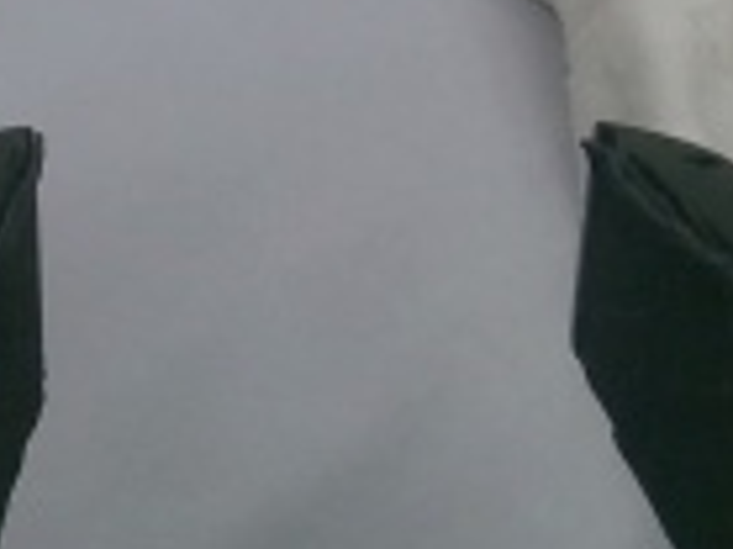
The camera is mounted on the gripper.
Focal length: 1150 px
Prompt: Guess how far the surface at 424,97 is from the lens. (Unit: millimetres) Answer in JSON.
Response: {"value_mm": 196}

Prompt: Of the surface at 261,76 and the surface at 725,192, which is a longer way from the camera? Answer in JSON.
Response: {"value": "surface at 261,76"}

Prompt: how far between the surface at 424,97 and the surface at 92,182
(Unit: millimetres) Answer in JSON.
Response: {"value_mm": 58}

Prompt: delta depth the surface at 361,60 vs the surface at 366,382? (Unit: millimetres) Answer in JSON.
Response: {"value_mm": 38}

